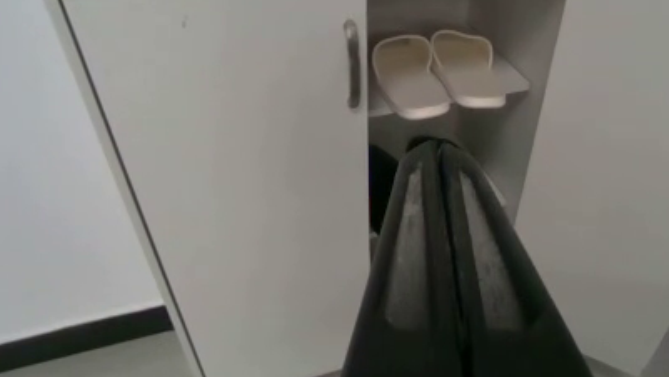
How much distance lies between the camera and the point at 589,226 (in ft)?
2.173

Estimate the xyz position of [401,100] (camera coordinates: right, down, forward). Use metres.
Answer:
(0.074, -0.096, 0.599)

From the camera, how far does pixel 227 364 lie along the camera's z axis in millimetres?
711

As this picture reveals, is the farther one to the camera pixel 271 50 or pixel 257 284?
pixel 257 284

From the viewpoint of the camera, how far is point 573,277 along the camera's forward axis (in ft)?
2.384

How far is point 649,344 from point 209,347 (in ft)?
1.949

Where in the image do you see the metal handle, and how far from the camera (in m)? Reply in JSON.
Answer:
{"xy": [352, 62], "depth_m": 0.486}

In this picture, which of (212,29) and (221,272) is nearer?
(212,29)

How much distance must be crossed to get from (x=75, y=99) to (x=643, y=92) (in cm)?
66.8

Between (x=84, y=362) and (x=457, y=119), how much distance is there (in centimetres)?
75.3

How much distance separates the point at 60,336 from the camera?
0.966m

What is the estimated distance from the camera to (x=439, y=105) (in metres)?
0.590

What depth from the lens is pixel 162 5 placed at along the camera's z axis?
1.374 ft

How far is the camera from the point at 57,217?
2.720ft

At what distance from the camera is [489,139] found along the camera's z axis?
2.495 feet

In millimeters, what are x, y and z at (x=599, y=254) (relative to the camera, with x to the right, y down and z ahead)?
(345, 86, 683)

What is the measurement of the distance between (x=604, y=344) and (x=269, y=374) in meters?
0.485

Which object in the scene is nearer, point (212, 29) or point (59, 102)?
point (212, 29)
